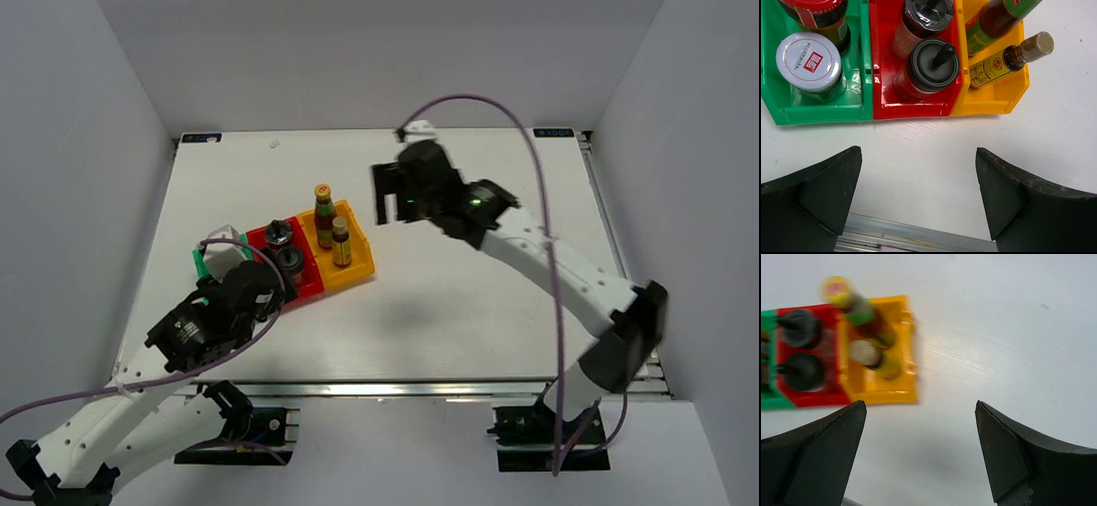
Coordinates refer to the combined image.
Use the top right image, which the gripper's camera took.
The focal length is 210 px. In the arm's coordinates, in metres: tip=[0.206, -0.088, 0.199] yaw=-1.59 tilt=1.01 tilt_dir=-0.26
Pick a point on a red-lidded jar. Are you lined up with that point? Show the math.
Red-lidded jar: pixel (815, 10)
Where the gripper would land if lowered vertically: (879, 147)
Gap right in the image ≈ -0.079 m
Gap up in the image ≈ 0.124 m
Image right, in the arm's axes = (cos(yaw), sin(yaw)) = (cos(-1.59), sin(-1.59)) = (-0.019, -1.000)
Image up, in the arm's axes = (-sin(yaw), cos(yaw)) = (1.000, -0.019)
Move = gap right · image right + gap up · image up = -0.079 · (-0.019, -1.000) + 0.124 · (1.000, -0.019) = (0.126, 0.077) m
New position = tip + move = (0.206, -0.088) + (0.126, 0.077) = (0.332, -0.011) m
Distance to move = √(0.126² + 0.077²) = 0.148 m
Lined up (within 0.02 m)? 0.148 ≥ 0.02, so no
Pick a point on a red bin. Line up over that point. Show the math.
Red bin: pixel (913, 109)
Where the gripper would land if lowered vertically: (879, 147)
Gap right in the image ≈ 0.041 m
Gap up in the image ≈ 0.056 m
Image right, in the arm's axes = (cos(yaw), sin(yaw)) = (cos(-1.59), sin(-1.59)) = (-0.019, -1.000)
Image up, in the arm's axes = (-sin(yaw), cos(yaw)) = (1.000, -0.019)
Move = gap right · image right + gap up · image up = 0.041 · (-0.019, -1.000) + 0.056 · (1.000, -0.019) = (0.055, -0.042) m
New position = tip + move = (0.206, -0.088) + (0.055, -0.042) = (0.261, -0.130) m
Distance to move = √(0.055² + (-0.042)²) = 0.069 m
Lined up already (within 0.02 m)? 0.069 ≥ 0.02, so no
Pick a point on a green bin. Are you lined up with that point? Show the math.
Green bin: pixel (819, 107)
Where the gripper would land if lowered vertically: (879, 147)
Gap right in the image ≈ -0.084 m
Gap up in the image ≈ 0.051 m
Image right, in the arm's axes = (cos(yaw), sin(yaw)) = (cos(-1.59), sin(-1.59)) = (-0.019, -1.000)
Image up, in the arm's axes = (-sin(yaw), cos(yaw)) = (1.000, -0.019)
Move = gap right · image right + gap up · image up = -0.084 · (-0.019, -1.000) + 0.051 · (1.000, -0.019) = (0.053, 0.083) m
New position = tip + move = (0.206, -0.088) + (0.053, 0.083) = (0.259, -0.005) m
Distance to move = √(0.053² + 0.083²) = 0.098 m
Lined up (within 0.02 m)? 0.098 ≥ 0.02, so no
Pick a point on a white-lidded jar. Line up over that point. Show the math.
White-lidded jar: pixel (808, 59)
Where the gripper would land if lowered vertically: (879, 147)
Gap right in the image ≈ -0.090 m
Gap up in the image ≈ 0.092 m
Image right, in the arm's axes = (cos(yaw), sin(yaw)) = (cos(-1.59), sin(-1.59)) = (-0.019, -1.000)
Image up, in the arm's axes = (-sin(yaw), cos(yaw)) = (1.000, -0.019)
Move = gap right · image right + gap up · image up = -0.090 · (-0.019, -1.000) + 0.092 · (1.000, -0.019) = (0.094, 0.088) m
New position = tip + move = (0.206, -0.088) + (0.094, 0.088) = (0.300, 0.000) m
Distance to move = √(0.094² + 0.088²) = 0.129 m
Lined up already (within 0.02 m)? 0.129 ≥ 0.02, so no
